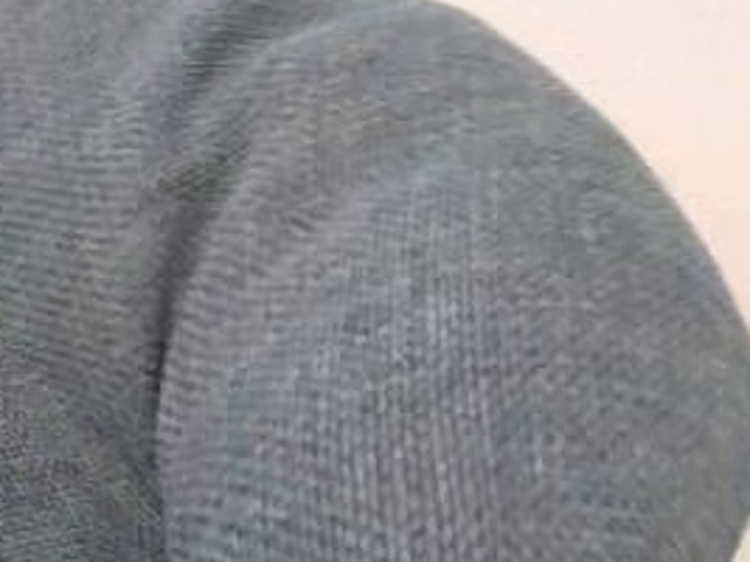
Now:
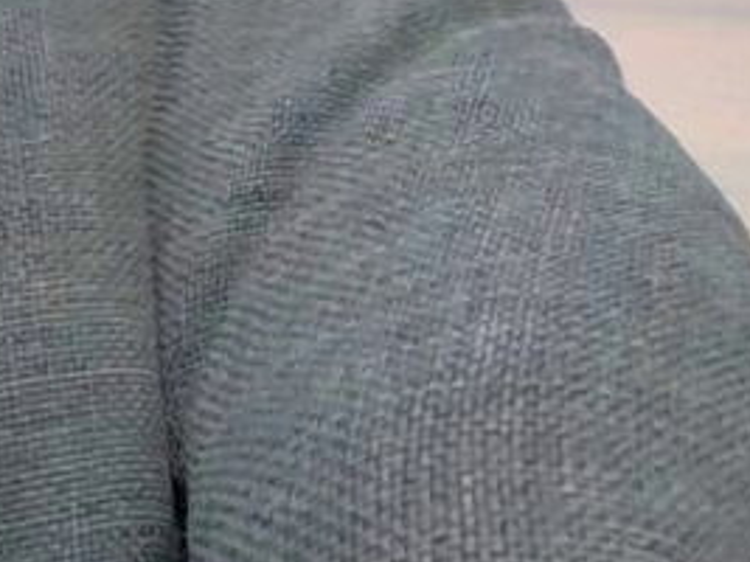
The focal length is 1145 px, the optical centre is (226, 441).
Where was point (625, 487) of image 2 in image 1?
moved
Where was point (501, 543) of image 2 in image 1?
moved
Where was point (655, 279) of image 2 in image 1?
moved
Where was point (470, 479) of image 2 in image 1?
moved
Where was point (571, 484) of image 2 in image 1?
moved
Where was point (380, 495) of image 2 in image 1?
moved
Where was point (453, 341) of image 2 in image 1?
moved
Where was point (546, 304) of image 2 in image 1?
moved
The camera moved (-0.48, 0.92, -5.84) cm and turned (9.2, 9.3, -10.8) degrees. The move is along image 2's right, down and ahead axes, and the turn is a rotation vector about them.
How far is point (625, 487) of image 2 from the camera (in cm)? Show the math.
In image 1: it moved, so can't triangulate
Estimated depth: about 6.8 cm
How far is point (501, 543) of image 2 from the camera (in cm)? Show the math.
In image 1: it moved, so can't triangulate
Estimated depth: about 6.6 cm
